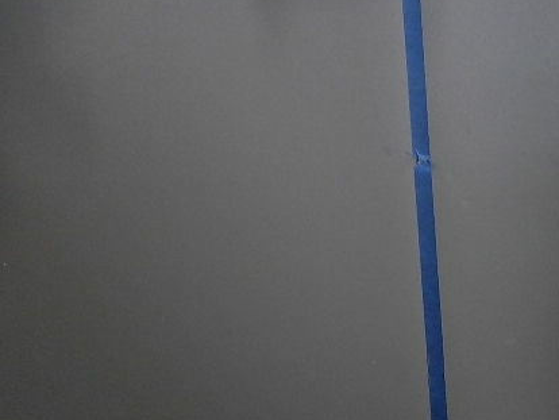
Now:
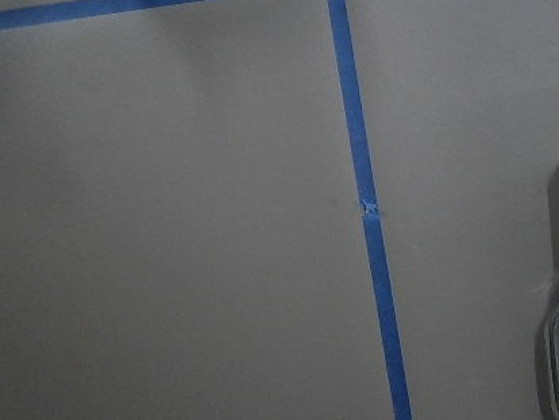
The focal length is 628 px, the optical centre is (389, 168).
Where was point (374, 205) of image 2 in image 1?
[427, 157]
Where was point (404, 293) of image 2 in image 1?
[448, 247]
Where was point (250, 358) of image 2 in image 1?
[290, 297]
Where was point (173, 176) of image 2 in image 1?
[228, 109]
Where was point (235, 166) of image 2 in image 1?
[291, 105]
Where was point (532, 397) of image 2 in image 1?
out of view
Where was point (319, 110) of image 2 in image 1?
[380, 55]
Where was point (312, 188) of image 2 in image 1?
[366, 134]
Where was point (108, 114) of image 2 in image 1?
[168, 40]
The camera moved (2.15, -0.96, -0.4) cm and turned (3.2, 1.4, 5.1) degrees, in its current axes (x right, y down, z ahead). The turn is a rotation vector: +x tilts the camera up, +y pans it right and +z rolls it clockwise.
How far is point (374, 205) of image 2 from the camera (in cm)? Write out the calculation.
In image 1: (427, 157)
Lens distortion: small
Corrected for the turn = (427, 157) rotated by (-3.2, -1.4, -5.1) degrees = (412, 189)
Parallax in x = 412 - 374 = 38 px
Pixels from centre = 412 - 389 = 23 px
Depth = (focal length * move right - pixels from centre * move ahead) / parallax = (628 * 2.15 - 23 * (-0.4)) / 38 = (1350.2 - (-9.2)) / 38 = 1359.4 / 38 = 35.8 cm
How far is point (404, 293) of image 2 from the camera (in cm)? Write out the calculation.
In image 1: (448, 247)
Lens distortion: small
Corrected for the turn = (448, 247) rotated by (-3.2, -1.4, -5.1) degrees = (441, 278)
Parallax in x = 441 - 404 = 37 px
Pixels from centre = 441 - 389 = 52 px
Depth = (focal length * move right - pixels from centre * move ahead) / parallax = (628 * 2.15 - 52 * (-0.4)) / 37 = (1350.2 - (-20.8)) / 37 = 1371 / 37 = 37.1 cm
